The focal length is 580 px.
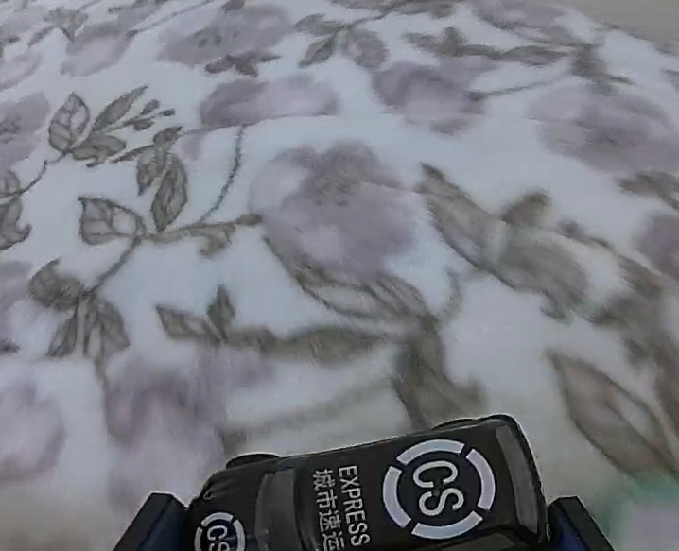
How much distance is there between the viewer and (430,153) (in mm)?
237

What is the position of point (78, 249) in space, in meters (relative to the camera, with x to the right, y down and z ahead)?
(-0.112, -0.014, 0.232)

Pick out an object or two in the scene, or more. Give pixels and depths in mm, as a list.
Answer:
- black toy van (366, 521): 89 mm

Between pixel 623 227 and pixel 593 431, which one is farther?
pixel 623 227

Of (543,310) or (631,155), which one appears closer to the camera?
(543,310)

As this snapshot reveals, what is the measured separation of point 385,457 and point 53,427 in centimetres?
14.7

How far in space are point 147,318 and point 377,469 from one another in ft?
0.451

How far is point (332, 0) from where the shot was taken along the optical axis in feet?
1.034

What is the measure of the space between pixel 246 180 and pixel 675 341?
178mm

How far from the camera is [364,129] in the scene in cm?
24.8

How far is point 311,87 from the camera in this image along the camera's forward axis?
27.1 cm

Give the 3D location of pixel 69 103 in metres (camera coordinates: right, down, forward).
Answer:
(-0.151, -0.101, 0.294)

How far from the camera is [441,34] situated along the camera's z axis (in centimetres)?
28.6

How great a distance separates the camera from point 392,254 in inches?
8.27

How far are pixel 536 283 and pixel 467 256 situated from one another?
2.7 centimetres

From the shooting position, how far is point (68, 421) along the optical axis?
0.617 feet

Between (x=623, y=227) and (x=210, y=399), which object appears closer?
(x=210, y=399)

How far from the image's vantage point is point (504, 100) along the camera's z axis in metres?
0.253
